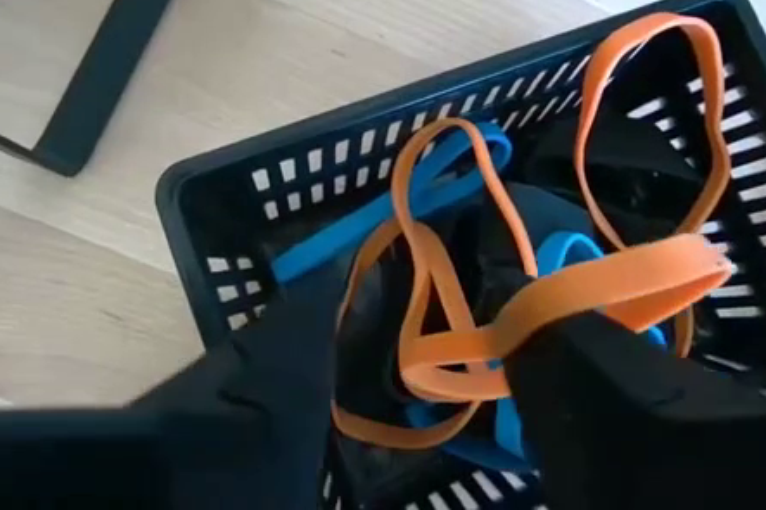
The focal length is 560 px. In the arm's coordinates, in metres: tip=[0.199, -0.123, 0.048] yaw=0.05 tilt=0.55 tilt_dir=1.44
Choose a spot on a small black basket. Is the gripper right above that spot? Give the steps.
Small black basket: at (225, 241)
Spot straight below the gripper: (382, 294)
Error right in the image ≈ -0.042 m
Error up in the image ≈ 0.013 m
Image right, in the arm's axes = (cos(yaw), sin(yaw)) = (cos(0.05), sin(0.05)) = (0.999, 0.050)
Image up, in the arm's axes = (-sin(yaw), cos(yaw)) = (-0.050, 0.999)
Move = error right * image right + error up * image up = -0.042 * (0.999, 0.050) + 0.013 * (-0.050, 0.999) = (-0.043, 0.011) m
Goal = tip + move = (0.199, -0.123) + (-0.043, 0.011) = (0.156, -0.112) m
Distance to move = sqrt((-0.043)^2 + 0.011^2) = 0.044 m
Lined up (within 0.02 m)? 0.044 >= 0.02, so no
